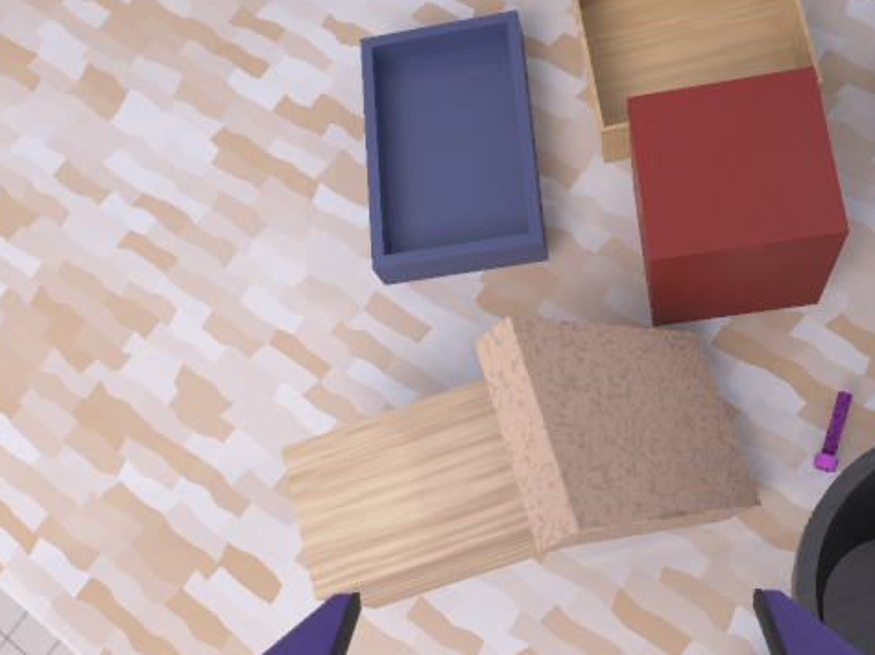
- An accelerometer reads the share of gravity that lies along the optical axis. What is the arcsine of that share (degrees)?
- 65 deg
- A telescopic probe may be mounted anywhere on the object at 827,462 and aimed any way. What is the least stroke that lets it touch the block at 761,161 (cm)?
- 3.4 centimeters
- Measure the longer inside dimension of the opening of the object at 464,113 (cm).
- 9.1 centimeters
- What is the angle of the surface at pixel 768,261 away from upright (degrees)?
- 0 deg
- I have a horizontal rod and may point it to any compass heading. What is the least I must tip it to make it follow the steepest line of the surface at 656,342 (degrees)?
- 49 deg
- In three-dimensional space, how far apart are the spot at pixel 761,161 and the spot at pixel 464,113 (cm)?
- 13.3 centimeters
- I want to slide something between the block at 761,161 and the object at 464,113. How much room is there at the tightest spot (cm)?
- 3.5 centimeters
